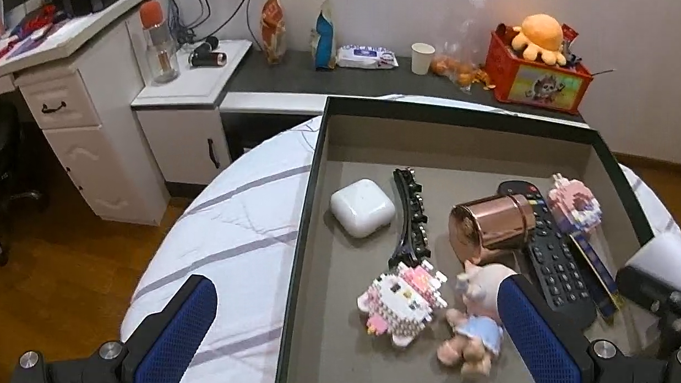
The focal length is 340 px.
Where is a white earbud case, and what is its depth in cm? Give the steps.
Pixel: (363, 207)
Edges: (337, 222), (386, 194)
Apparent size = sqrt((386 - 337)**2 + (222 - 194)**2) = 56 px
Real size ~ 4.2 cm
Distance from the camera = focal length * real size / apparent size = 340 * 4.2 / 56 = 25.5 cm
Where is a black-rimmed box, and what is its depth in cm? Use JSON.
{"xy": [306, 226], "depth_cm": 21.0}
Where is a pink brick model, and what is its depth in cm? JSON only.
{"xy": [577, 203], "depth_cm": 26.1}
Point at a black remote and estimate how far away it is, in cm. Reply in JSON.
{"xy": [555, 258], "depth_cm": 22.5}
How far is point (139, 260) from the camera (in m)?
0.980
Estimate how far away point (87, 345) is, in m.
0.738
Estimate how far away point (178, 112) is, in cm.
87.4
